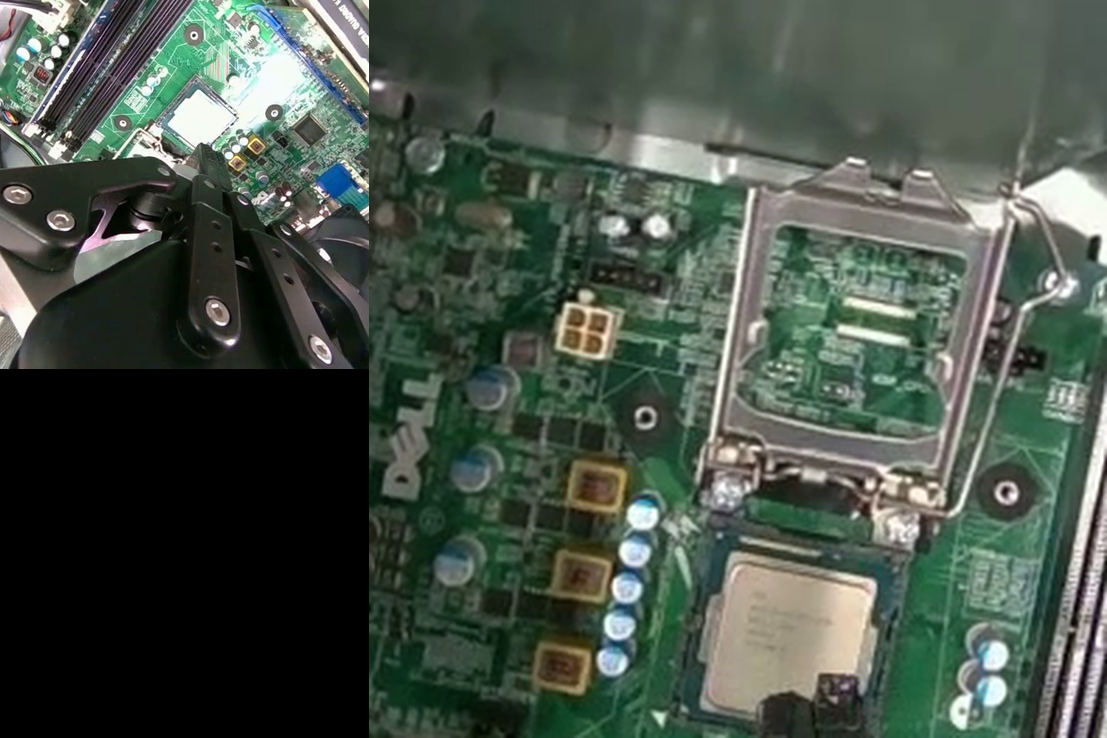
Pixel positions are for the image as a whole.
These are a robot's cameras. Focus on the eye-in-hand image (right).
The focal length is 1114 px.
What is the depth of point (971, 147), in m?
0.181
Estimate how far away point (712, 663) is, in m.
0.220
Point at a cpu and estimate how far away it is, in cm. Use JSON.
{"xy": [782, 632], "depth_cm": 22.1}
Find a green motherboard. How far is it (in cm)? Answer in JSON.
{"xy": [471, 464], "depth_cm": 22.2}
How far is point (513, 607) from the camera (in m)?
0.227
